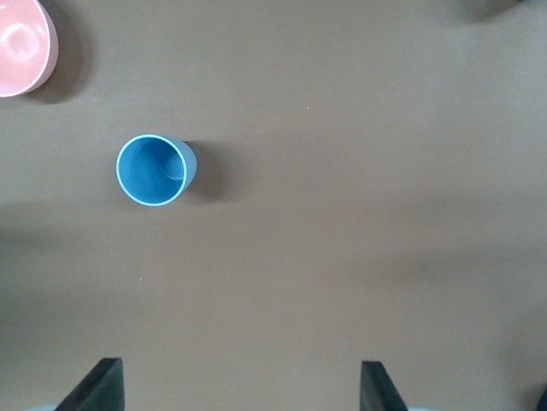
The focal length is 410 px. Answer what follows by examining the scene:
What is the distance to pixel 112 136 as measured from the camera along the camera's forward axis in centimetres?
54.6

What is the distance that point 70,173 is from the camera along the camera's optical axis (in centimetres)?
55.8

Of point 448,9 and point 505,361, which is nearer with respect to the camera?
point 448,9

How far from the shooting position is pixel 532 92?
512 millimetres

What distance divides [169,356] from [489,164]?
1.739 feet

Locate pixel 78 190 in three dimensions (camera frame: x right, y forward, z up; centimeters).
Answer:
(-27.1, 56.2, 2.0)

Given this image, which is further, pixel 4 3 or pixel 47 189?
pixel 47 189

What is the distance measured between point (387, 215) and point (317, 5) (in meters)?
0.281

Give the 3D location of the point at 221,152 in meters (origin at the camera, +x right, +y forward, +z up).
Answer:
(-0.070, 0.543, 0.071)

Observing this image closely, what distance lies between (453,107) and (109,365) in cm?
51.0

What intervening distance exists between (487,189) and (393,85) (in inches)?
7.40

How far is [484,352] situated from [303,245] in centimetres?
31.4

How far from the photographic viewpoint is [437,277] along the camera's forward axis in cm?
56.3

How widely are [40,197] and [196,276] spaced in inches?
9.66

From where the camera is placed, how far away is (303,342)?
1.942 feet

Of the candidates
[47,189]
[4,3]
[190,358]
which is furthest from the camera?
[190,358]

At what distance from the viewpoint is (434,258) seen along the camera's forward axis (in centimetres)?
55.9

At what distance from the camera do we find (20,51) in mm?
519

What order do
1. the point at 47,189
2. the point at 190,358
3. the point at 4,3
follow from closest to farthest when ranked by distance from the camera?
1. the point at 4,3
2. the point at 47,189
3. the point at 190,358

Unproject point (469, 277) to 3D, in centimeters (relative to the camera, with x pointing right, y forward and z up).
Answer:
(27.4, 56.2, -10.1)

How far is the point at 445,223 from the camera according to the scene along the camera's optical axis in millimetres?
548

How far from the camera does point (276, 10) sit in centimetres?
50.7

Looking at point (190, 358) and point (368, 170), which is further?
point (190, 358)
